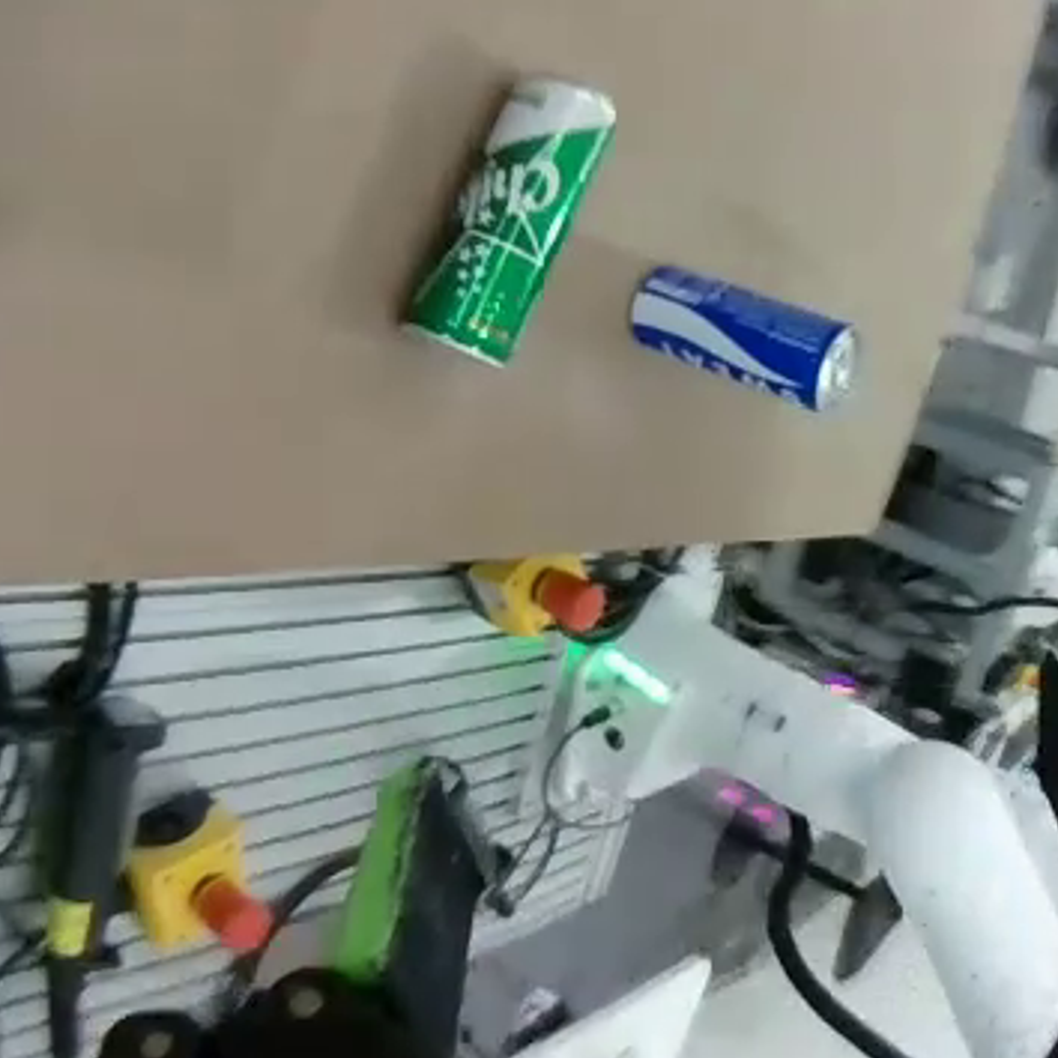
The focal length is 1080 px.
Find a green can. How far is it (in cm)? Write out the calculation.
Position in the image: (512, 222)
Edge pixels: (448, 344), (577, 87)
Size in pixels = sqrt((577 - 448)^2 + (344 - 87)^2) = 288 px
Real size: about 13.0 cm
Depth = focal length * real size / size in pixels = 1080 * 13.0 / 288 = 48.8 cm
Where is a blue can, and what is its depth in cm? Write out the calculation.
Position in the image: (745, 339)
Edge pixels: (729, 375), (757, 293)
Size in pixels = sqrt((757 - 729)^2 + (375 - 293)^2) = 87 px
Real size: about 4.9 cm
Depth = focal length * real size / size in pixels = 1080 * 4.9 / 87 = 60.8 cm
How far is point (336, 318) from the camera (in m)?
0.457
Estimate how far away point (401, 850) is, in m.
0.117
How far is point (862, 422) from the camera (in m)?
0.977
